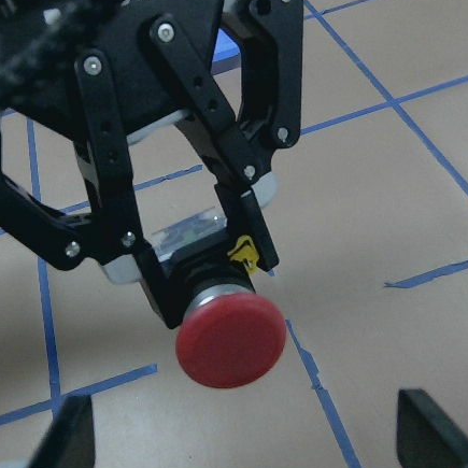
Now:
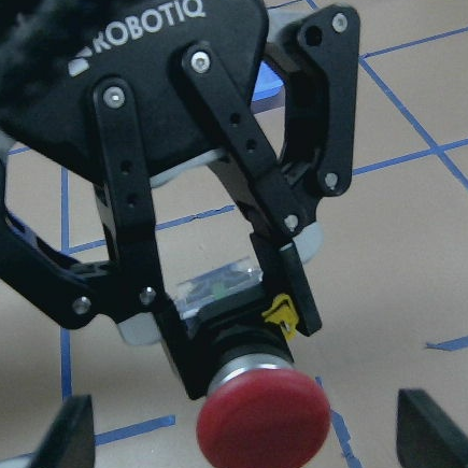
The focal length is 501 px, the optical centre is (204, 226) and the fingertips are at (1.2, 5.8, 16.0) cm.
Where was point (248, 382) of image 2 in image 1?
[217, 305]
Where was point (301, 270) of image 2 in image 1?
[260, 214]
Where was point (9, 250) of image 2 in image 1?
[7, 203]
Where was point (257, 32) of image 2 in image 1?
[214, 4]
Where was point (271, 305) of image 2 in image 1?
[235, 245]
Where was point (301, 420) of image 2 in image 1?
[261, 332]
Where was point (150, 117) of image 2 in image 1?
[124, 83]
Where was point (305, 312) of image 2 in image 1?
[264, 250]
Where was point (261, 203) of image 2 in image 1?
[223, 156]
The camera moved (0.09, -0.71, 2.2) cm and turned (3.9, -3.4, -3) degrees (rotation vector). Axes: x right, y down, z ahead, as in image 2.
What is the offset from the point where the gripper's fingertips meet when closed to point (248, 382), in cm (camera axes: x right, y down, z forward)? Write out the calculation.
Same point in image 1: (217, 305)
Lens distortion: small
Without the rotation = (217, 305) rotated by (-3.9, 3.4, 3) degrees = (242, 342)
Disparity in y = 342 - 382 = -40 px
Pixels from centre = 342 - 226 = 116 px
Depth = (focal length × move down - pixels from centre × move ahead) / disparity = (501 × (-0.71) - 116 × 2.2) / (-40) = (-355.71 - 255.2) / (-40) = -610.91 / (-40) = 15.3 cm
Right of the camera = (x - centre x) × depth / focal length = (248 - 204) × 15.3 / 501 = 1.3 cm
Down from the camera = (y - centre y) × depth / focal length = (382 - 226) × 15.3 / 501 = 4.8 cm
From the fingertips = (right, down, depth) - fingertips = (1.3, 4.8, 15.3) - (1.2, 5.8, 16.0) = (0.1, -1.0, -0.7) cm
Would closing now pinch that exact spot? maybe
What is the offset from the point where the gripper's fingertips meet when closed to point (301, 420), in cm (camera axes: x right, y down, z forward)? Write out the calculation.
Same point in image 1: (261, 332)
Lens distortion: small
Without the rotation = (261, 332) rotated by (-3.9, 3.4, 3) degrees = (286, 373)
Disparity in y = 373 - 420 = -47 px
Pixels from centre = 373 - 226 = 147 px
Depth = (focal length × move down - pixels from centre × move ahead) / disparity = (501 × (-0.71) - 147 × 2.2) / (-47) = (-355.71 - 323.4) / (-47) = -679.11 / (-47) = 14.4 cm
Right of the camera = (x - centre x) × depth / focal length = (301 - 204) × 14.4 / 501 = 2.8 cm
Down from the camera = (y - centre y) × depth / focal length = (420 - 226) × 14.4 / 501 = 5.6 cm
From the fingertips = (right, down, depth) - fingertips = (2.8, 5.6, 14.4) - (1.2, 5.8, 16.0) = (1.6, -0.2, -1.6) cm
Would closing now pinch that exact spot? yes
